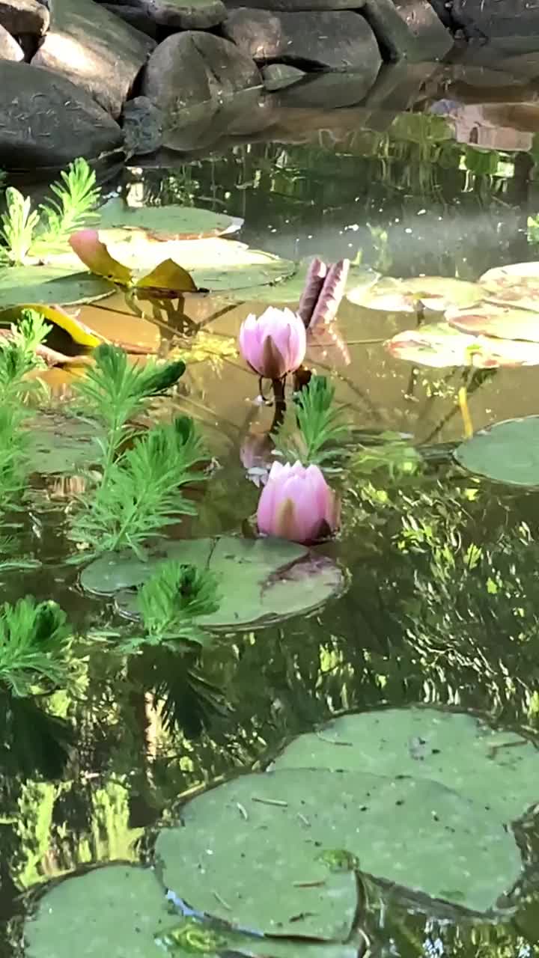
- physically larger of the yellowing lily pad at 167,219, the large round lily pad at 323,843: the large round lily pad
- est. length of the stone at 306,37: 0.3 meters
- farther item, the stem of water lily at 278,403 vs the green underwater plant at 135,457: the stem of water lily
